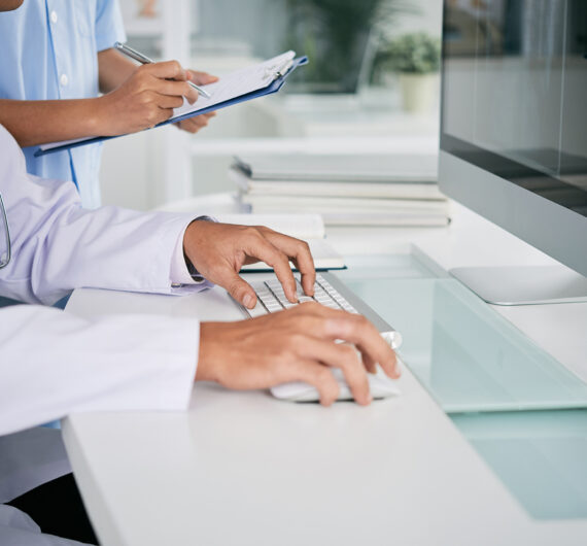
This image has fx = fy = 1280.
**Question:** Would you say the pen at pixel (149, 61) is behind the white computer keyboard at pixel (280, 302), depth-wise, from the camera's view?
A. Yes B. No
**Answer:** A

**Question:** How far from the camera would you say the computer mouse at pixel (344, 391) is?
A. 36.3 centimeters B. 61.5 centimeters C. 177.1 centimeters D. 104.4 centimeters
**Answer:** D

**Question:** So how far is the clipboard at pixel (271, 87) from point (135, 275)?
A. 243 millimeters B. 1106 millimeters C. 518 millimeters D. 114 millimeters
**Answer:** A

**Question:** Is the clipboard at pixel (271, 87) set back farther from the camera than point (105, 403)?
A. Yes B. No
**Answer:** A

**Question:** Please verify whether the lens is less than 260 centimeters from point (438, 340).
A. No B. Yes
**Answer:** B

